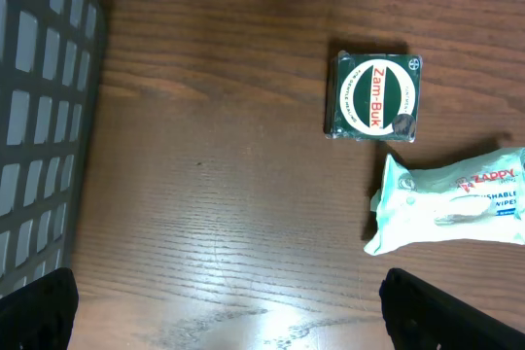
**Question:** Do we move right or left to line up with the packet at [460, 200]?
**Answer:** right

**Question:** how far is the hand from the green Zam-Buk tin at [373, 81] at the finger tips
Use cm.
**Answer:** 20.4 cm

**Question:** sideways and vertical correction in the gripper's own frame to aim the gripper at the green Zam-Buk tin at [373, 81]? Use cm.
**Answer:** 10.9 cm right, then 3.3 cm up

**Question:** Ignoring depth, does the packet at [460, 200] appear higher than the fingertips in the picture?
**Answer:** yes

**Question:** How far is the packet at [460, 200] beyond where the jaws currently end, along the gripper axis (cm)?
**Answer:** 12.4 cm

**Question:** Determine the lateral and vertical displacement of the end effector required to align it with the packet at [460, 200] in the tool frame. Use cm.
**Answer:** 16.9 cm right, then 4.3 cm down

